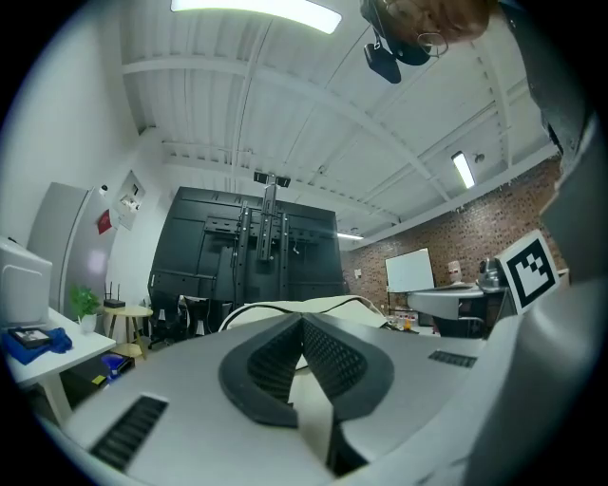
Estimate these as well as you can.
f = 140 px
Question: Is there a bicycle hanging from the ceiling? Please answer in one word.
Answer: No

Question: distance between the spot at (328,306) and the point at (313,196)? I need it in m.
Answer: 2.98 m

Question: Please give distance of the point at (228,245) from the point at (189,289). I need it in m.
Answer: 0.32 m

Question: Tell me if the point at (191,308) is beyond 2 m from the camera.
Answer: No

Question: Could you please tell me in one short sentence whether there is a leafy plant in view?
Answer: Yes, there is a green leafy plant on the left.

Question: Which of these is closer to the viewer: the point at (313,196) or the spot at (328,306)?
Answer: The spot at (328,306)

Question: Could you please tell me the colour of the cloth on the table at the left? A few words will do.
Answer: It is blue.

